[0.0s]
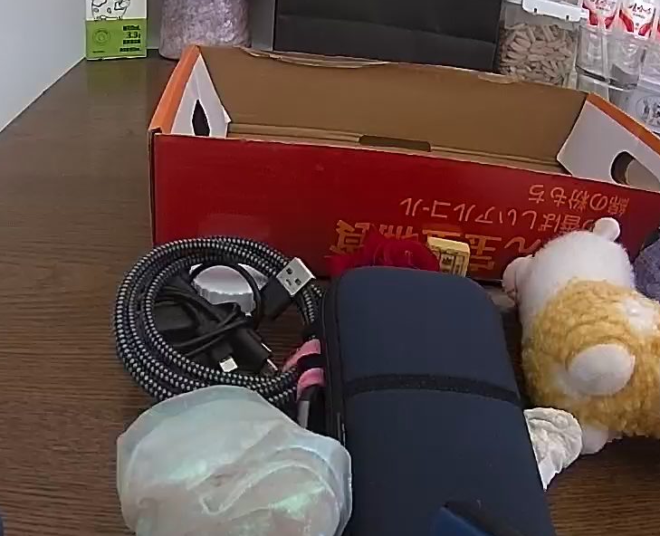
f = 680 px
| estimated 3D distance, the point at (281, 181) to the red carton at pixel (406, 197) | 60 mm. |
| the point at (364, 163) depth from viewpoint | 308 mm. |
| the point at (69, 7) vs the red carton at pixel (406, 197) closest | The red carton at pixel (406, 197). |
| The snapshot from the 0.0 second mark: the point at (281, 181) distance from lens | 309 mm. |
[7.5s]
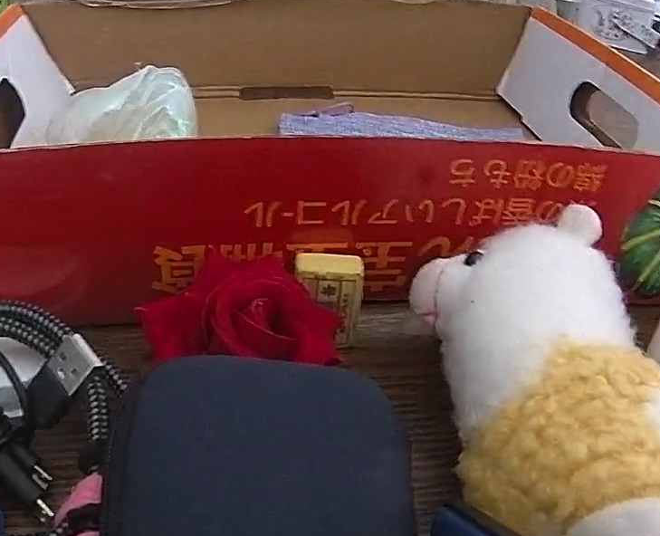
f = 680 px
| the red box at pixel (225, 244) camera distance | 211 mm. |
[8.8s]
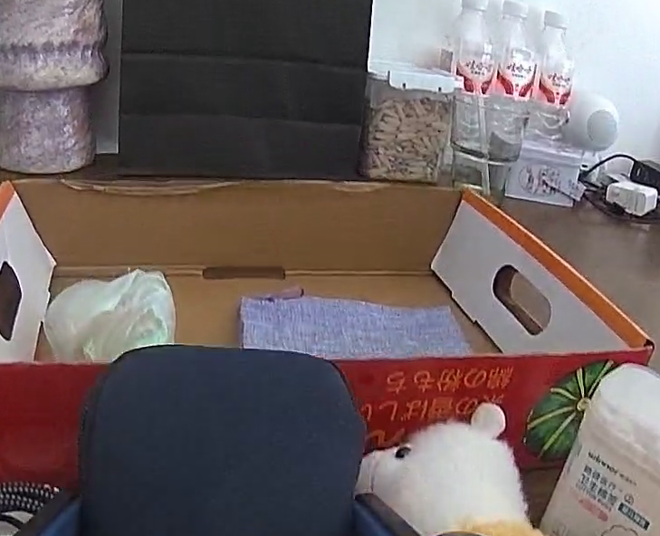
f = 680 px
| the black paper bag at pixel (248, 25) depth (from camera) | 657 mm. |
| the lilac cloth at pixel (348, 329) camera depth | 412 mm. |
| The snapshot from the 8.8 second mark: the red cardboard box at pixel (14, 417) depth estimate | 229 mm. |
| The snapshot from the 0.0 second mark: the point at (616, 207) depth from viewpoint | 330 mm. |
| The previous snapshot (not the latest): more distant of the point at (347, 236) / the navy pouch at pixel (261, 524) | The point at (347, 236). |
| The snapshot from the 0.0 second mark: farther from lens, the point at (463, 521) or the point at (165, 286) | The point at (165, 286). |
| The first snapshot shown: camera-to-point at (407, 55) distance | 756 mm. |
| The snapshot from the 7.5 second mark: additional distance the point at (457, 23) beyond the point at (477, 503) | 271 mm. |
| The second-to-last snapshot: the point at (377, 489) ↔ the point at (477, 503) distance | 24 mm. |
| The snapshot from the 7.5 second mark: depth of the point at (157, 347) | 187 mm. |
